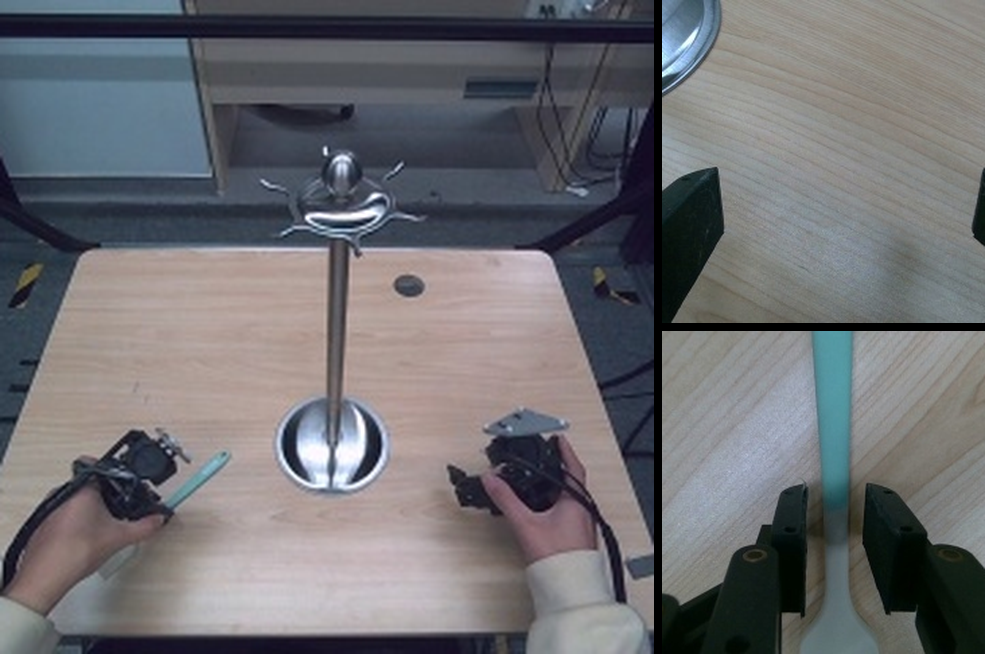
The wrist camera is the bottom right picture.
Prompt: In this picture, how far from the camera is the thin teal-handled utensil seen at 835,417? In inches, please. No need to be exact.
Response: 4 in.

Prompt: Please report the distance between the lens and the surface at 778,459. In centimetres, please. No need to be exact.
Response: 11 cm.

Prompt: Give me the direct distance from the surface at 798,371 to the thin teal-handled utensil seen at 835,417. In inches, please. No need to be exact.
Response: 1 in.

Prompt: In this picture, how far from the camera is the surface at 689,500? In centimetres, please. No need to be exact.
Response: 12 cm.

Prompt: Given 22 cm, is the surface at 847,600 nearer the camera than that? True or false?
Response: True.

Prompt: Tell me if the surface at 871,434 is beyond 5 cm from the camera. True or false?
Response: True.

